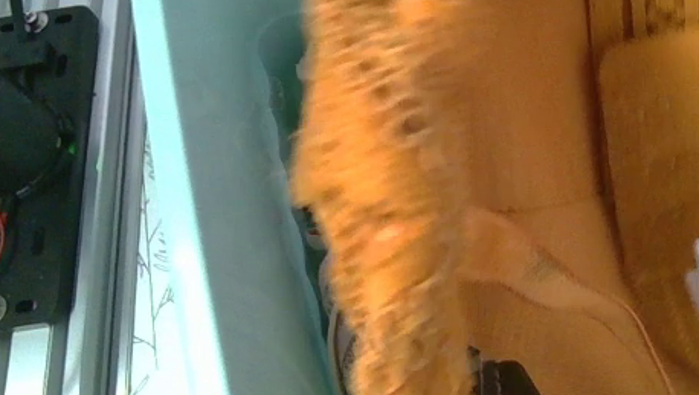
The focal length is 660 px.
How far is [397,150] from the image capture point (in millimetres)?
81

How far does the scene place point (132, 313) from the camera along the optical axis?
36.7cm

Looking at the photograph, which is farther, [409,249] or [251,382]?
[251,382]

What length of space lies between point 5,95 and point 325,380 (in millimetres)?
212

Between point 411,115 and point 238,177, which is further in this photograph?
point 238,177

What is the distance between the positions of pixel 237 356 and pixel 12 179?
22.8 cm

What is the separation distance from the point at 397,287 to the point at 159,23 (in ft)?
0.637

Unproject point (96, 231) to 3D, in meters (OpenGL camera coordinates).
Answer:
(-0.136, -0.018, -0.385)

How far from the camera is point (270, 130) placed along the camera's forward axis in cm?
34.0

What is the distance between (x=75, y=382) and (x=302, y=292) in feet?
0.456

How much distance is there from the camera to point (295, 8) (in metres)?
0.358

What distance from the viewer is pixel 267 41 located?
0.357 metres

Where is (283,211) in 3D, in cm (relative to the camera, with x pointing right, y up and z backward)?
(-3.0, -0.6, -32.1)

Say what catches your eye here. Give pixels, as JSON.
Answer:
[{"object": "lace-edged band", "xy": [493, 102]}]

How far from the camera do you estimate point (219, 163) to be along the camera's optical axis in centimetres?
25.0

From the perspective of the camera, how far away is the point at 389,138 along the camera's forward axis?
3.21 inches

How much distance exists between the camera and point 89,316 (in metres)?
0.369

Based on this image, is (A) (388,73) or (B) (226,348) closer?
(A) (388,73)
